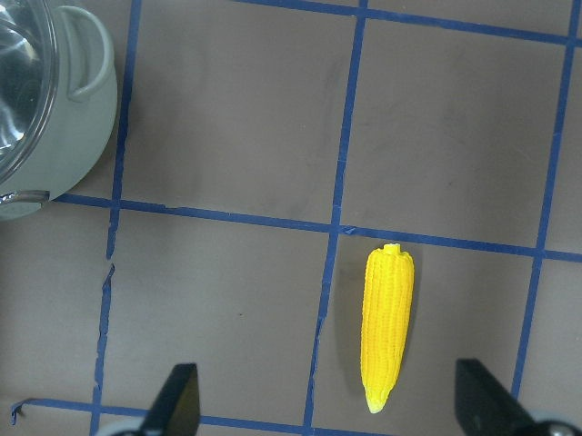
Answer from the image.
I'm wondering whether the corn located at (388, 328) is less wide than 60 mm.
Yes.
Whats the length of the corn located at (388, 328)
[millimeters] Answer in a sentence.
It's about 186 mm long.
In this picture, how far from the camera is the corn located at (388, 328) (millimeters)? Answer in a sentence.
It's about 437 mm away.
